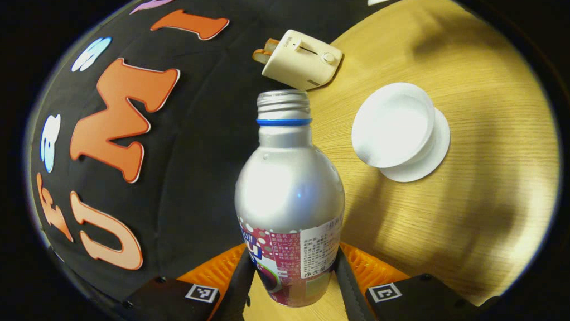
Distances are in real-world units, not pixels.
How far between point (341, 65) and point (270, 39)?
216mm

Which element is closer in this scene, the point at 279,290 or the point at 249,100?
the point at 279,290

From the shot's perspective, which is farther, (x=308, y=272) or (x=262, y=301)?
(x=262, y=301)

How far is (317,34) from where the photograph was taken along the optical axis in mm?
447

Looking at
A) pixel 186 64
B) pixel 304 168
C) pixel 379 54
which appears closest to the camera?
pixel 304 168

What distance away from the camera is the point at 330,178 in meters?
0.09

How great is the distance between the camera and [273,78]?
52.0cm

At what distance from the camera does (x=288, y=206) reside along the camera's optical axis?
0.08 m

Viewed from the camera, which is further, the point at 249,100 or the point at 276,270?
the point at 249,100

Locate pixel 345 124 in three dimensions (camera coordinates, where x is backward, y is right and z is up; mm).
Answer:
(-293, 105, 73)

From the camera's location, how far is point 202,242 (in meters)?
0.47

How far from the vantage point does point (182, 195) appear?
445 mm

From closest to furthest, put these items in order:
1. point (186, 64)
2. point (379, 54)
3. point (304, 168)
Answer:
point (304, 168) → point (379, 54) → point (186, 64)

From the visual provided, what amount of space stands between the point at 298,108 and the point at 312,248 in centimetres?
8.2

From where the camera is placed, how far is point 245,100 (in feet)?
1.70

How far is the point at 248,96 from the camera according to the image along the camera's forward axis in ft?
1.72

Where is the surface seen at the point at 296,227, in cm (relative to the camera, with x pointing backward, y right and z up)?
(-7.7, 0.5, -3.5)

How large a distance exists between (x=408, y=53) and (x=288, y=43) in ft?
0.88

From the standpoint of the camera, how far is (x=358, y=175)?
215 mm

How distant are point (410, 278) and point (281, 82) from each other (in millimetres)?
653

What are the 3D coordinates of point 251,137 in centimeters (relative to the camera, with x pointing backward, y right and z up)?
(-53.6, -10.2, 8.2)

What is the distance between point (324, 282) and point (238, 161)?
1.514 ft

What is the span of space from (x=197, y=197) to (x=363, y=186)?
450 millimetres
